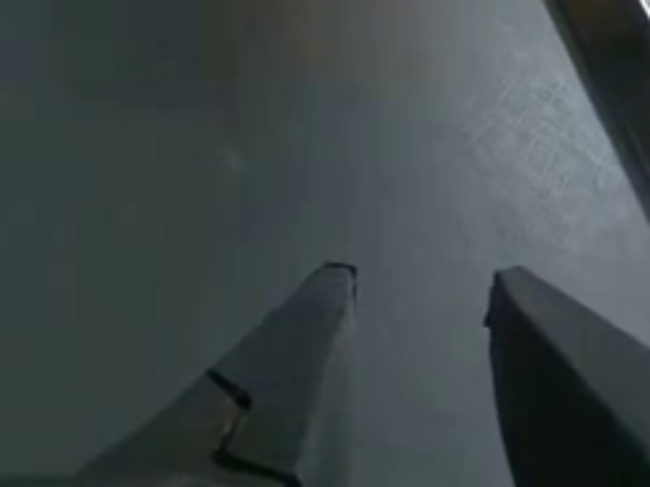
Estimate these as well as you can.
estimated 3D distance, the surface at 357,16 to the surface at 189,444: 24.0 cm
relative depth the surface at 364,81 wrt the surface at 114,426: 7.7 cm
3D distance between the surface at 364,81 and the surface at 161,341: 11.3 cm
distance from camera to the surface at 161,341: 20.8 cm
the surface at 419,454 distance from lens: 21.9 cm
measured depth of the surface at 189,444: 6.5 cm
